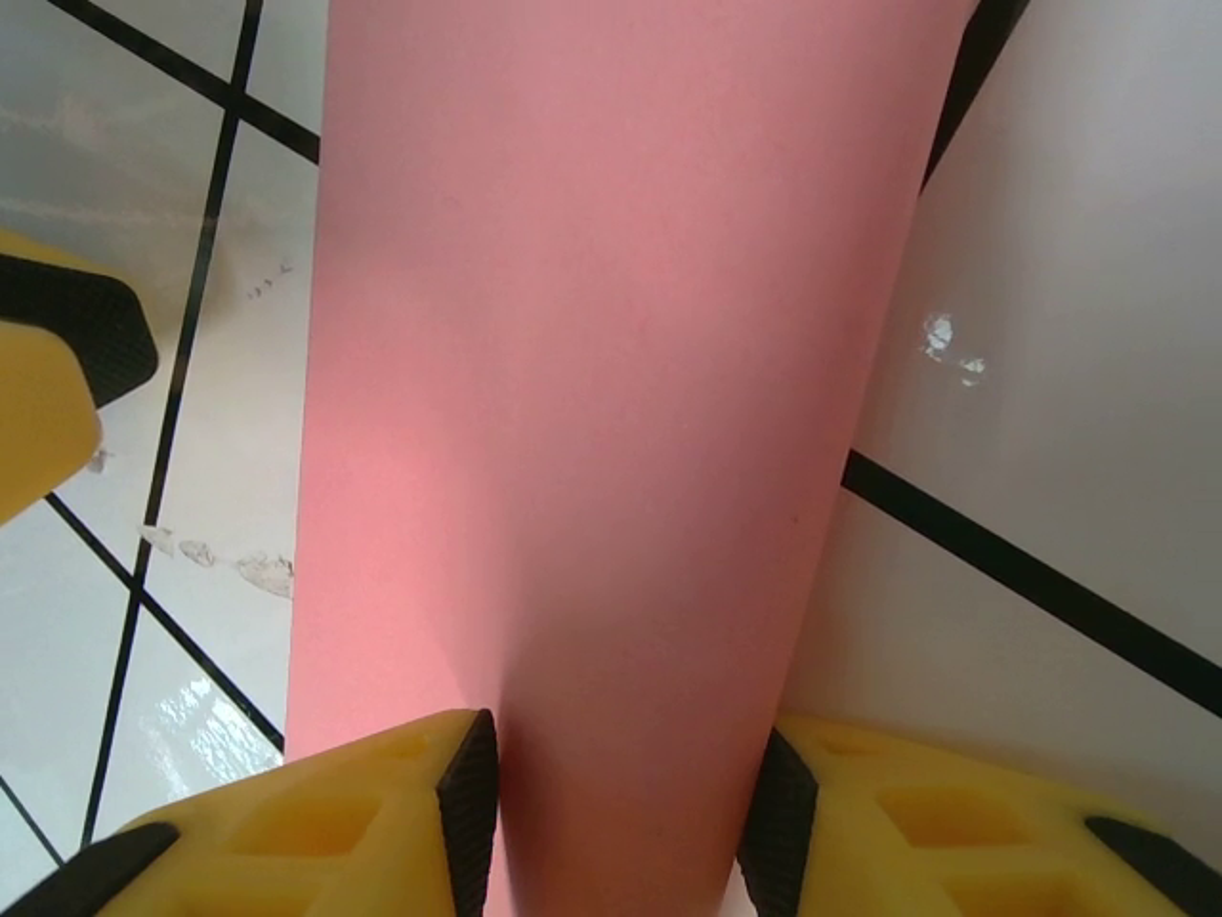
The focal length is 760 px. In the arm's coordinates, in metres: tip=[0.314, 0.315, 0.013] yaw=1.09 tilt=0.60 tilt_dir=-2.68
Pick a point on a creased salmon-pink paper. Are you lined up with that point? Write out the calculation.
Creased salmon-pink paper: at (613, 220)
Where the gripper would land, going straight down: (627, 745)
Error right in the picture ~ 0.003 m
Error up in the picture ~ 0.061 m
Picture right, in the arm's axes = (cos(yaw), sin(yaw)) = (cos(1.09), sin(1.09)) = (0.462, 0.887)
Picture up, in the arm's axes = (-sin(yaw), cos(yaw)) = (-0.887, 0.462)
Move = error right * picture right + error up * picture up = 0.003 * (0.462, 0.887) + 0.061 * (-0.887, 0.462) = (-0.053, 0.031) m
Target = tip + move = (0.314, 0.315) + (-0.053, 0.031) = (0.261, 0.346) m
Distance to move = sqrt((-0.053)**2 + 0.031**2) = 0.061 m
Lined up (within 0.02 m)? 0.061 >= 0.02, so no
